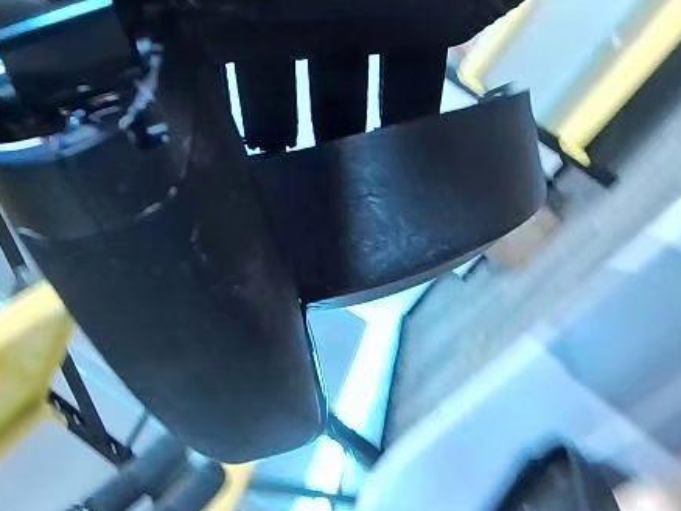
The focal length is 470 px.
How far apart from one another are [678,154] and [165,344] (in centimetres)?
140.7

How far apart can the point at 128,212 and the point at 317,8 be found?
3.7 cm

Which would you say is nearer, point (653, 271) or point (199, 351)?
point (199, 351)

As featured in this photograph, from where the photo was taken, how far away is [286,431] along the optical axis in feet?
0.328

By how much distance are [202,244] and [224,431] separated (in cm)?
4.2

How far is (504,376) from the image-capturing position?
1.247 feet

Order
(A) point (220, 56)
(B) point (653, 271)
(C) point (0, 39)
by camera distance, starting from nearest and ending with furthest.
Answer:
(C) point (0, 39) < (A) point (220, 56) < (B) point (653, 271)

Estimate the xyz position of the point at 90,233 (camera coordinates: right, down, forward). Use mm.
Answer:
(-33, -3, 59)

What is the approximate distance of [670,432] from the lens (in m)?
0.321

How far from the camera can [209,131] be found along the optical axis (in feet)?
0.202

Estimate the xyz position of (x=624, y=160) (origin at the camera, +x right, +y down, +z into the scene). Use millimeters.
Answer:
(799, -274, 1420)

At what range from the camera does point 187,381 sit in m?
0.081

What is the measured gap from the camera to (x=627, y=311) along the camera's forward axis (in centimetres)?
32.4

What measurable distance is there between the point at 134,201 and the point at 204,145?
0.041ft

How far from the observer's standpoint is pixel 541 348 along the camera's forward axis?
1.178 ft

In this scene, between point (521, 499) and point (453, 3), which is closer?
point (453, 3)

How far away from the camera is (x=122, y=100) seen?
0.052m

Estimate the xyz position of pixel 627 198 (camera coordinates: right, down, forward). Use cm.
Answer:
(73.3, -15.3, 129.7)

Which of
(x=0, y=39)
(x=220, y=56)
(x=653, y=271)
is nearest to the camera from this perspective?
(x=0, y=39)

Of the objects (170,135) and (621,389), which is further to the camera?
(621,389)

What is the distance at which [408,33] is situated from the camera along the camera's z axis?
0.242ft

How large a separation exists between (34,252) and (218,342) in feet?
0.103
